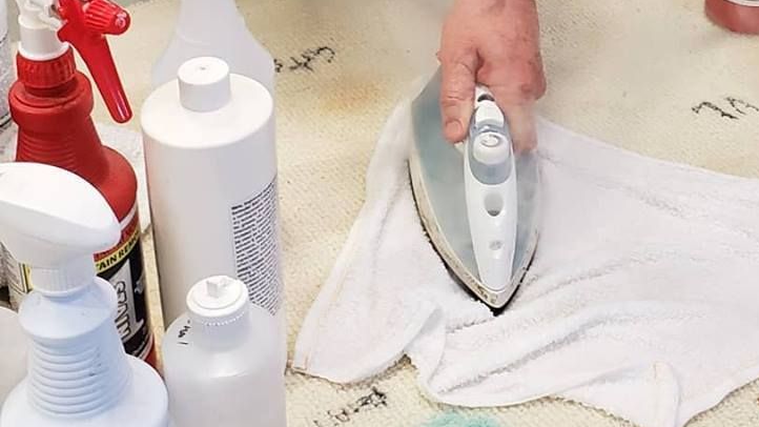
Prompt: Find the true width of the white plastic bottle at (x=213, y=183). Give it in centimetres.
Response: 8.3 cm

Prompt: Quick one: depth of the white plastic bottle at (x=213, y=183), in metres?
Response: 1.228 m

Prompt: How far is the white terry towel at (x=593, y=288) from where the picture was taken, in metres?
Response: 1.497 m

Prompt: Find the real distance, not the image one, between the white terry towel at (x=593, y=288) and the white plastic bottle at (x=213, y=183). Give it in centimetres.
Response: 38.7 cm

